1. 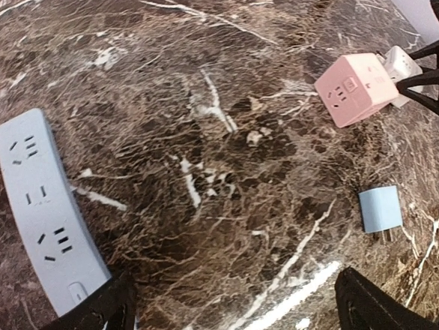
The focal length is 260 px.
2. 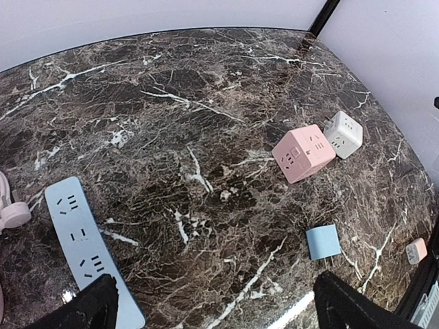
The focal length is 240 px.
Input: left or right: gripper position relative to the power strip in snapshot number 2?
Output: right
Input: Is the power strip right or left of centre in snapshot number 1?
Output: left
